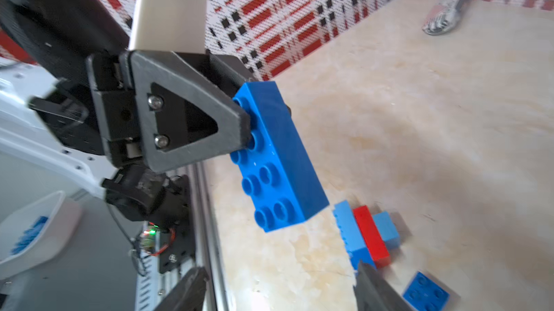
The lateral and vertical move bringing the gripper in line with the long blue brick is 0.0 in to the left and 1.7 in up.
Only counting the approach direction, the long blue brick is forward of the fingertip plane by 1.0 in.
